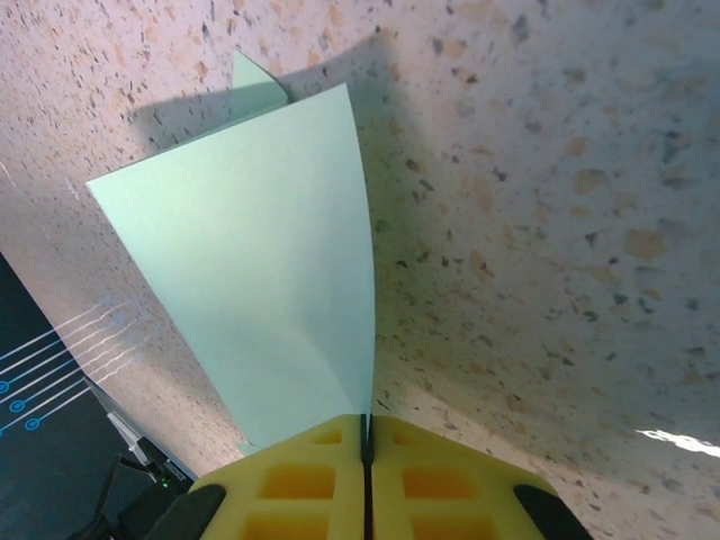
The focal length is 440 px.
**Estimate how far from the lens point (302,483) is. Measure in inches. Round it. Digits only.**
3

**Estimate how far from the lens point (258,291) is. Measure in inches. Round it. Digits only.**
4

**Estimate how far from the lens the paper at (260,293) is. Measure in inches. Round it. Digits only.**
4

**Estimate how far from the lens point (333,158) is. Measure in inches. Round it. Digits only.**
3

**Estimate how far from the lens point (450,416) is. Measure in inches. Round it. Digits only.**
4

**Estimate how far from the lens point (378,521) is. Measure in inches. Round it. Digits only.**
2

